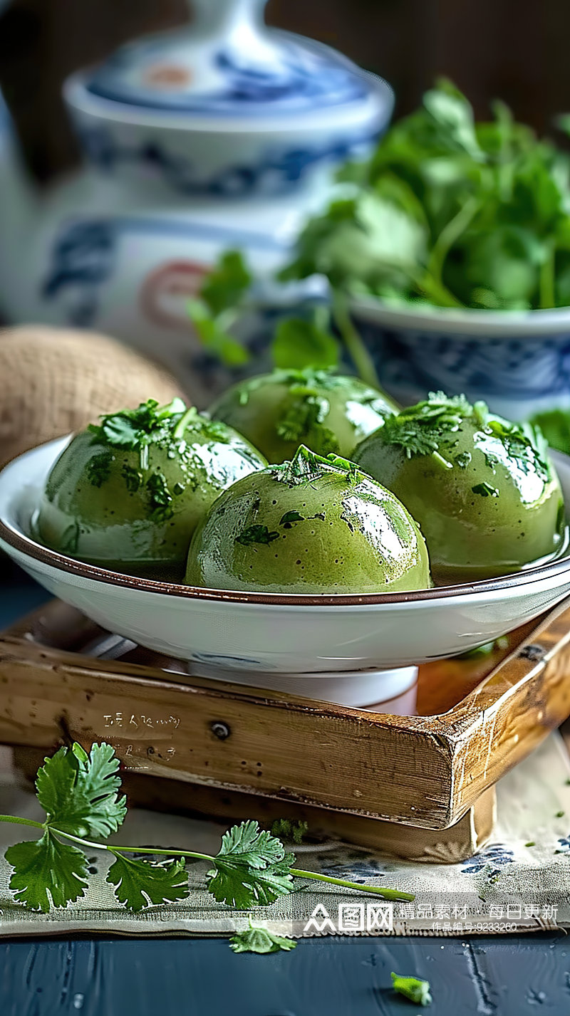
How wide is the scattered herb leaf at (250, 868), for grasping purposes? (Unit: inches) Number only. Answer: 0.8
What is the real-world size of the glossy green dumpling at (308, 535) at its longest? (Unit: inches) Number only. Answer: 2.2
